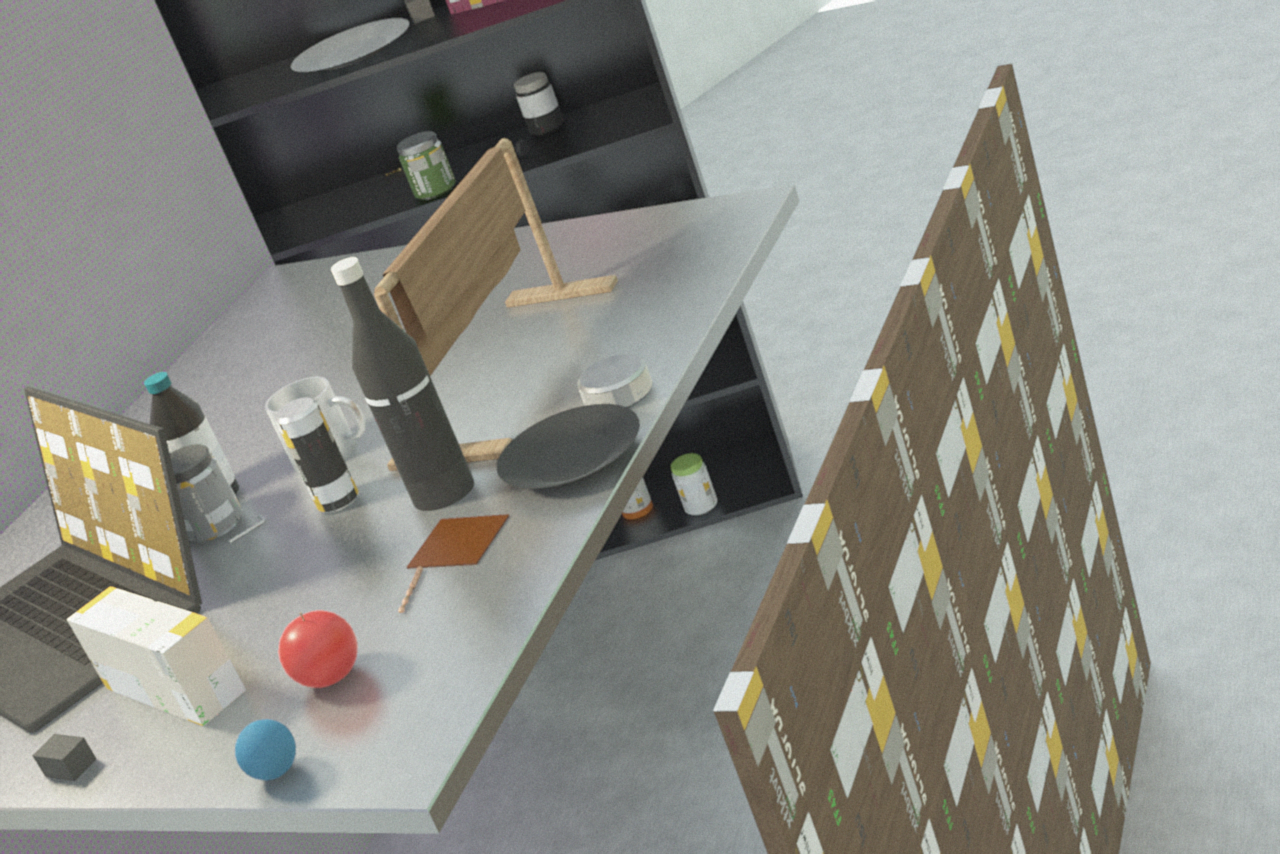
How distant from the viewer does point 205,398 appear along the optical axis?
2582mm

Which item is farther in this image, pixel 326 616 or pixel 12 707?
pixel 12 707

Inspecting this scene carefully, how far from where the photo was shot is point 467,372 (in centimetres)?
237.6

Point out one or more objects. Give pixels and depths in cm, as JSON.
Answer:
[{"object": "bottle", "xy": [403, 399], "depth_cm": 201.4}]

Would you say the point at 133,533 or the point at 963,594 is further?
the point at 133,533

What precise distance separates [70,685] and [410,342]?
0.522 meters

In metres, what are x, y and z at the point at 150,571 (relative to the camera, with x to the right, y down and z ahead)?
(-0.565, 0.167, 2.109)

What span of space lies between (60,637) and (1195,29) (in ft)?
12.733

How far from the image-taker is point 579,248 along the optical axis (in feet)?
8.596

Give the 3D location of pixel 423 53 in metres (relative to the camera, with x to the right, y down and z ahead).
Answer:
(-0.371, -0.639, 3.130)

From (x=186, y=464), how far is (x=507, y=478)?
40.3cm

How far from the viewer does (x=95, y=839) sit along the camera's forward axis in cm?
250.7

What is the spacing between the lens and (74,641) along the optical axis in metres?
2.058

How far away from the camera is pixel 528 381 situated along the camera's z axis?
229.5 centimetres

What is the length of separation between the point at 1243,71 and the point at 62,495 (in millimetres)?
3449

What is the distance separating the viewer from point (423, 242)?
215.4 centimetres

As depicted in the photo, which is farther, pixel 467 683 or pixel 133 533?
pixel 133 533

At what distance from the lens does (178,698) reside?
6.047ft
